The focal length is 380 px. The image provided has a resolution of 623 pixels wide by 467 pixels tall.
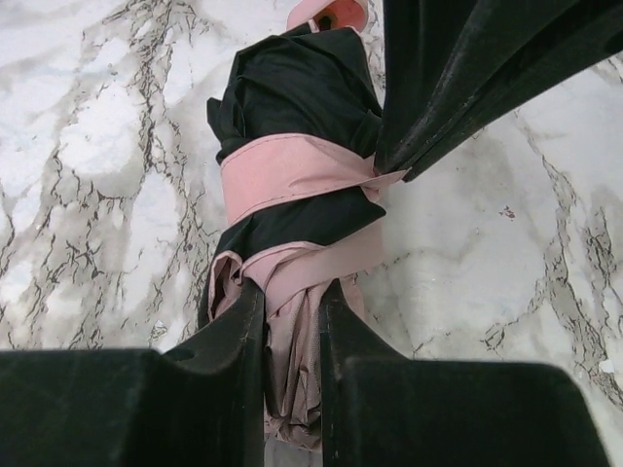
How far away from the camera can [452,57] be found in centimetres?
9.2

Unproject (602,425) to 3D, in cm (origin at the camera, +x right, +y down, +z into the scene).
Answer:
(12.1, 7.9, 15.9)

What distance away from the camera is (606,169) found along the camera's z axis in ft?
0.71

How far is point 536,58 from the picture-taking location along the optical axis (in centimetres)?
8.9

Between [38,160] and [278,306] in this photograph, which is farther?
[38,160]

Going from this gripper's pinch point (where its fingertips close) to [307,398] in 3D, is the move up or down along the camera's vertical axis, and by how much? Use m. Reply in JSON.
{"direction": "down", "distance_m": 0.029}

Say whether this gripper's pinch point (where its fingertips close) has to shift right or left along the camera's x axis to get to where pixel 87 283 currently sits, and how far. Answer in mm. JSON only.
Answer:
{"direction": "left", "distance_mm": 99}

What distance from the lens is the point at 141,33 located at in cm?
24.7

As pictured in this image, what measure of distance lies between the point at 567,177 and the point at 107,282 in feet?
0.81

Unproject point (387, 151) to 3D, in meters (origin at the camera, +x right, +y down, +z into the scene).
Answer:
(0.026, -0.031, 0.135)

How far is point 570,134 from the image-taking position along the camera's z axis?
0.743 ft

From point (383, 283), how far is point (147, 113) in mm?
164

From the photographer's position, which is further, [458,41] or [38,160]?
[38,160]

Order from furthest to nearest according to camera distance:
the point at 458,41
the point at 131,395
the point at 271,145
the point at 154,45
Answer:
the point at 154,45, the point at 271,145, the point at 458,41, the point at 131,395

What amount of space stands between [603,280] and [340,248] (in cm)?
14.9

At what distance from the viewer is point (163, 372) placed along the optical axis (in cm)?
4.0

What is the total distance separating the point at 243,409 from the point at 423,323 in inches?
4.95

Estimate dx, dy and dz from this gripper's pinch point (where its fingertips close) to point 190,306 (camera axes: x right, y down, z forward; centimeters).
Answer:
(-5.0, 1.3, 2.4)

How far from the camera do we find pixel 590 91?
24.2 centimetres

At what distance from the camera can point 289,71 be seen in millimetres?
164

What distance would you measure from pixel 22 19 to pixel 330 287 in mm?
280

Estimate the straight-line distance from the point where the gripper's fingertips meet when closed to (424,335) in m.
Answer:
0.07

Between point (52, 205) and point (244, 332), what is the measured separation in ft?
0.52

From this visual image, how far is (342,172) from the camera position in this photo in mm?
136

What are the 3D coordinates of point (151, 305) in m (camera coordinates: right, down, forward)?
(-0.074, 0.030, 0.172)

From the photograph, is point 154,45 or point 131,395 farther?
point 154,45

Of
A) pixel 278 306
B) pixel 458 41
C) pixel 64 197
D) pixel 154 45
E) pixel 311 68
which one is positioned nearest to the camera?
pixel 458 41
